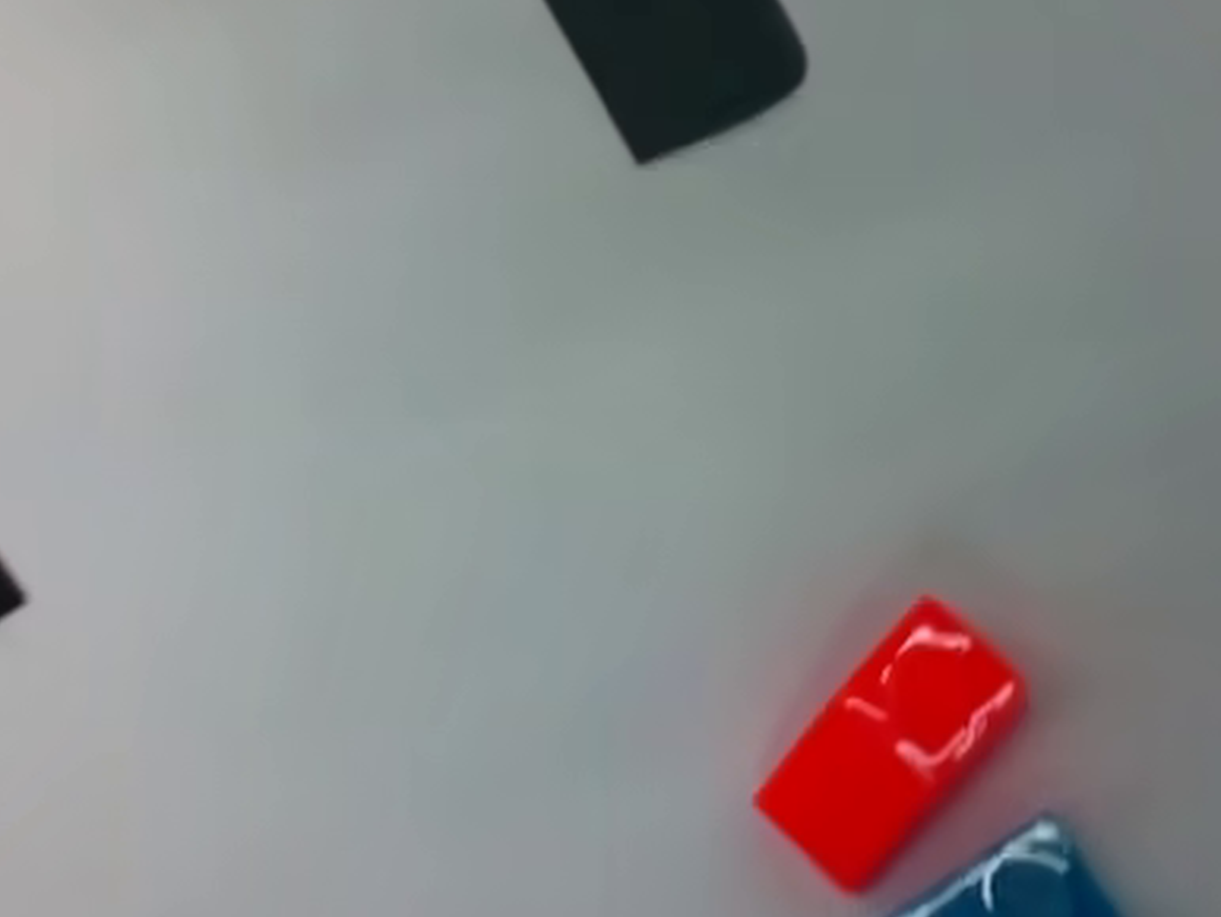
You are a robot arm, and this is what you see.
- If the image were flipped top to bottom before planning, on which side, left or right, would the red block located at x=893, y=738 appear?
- right
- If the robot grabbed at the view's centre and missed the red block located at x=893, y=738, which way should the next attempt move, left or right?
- right
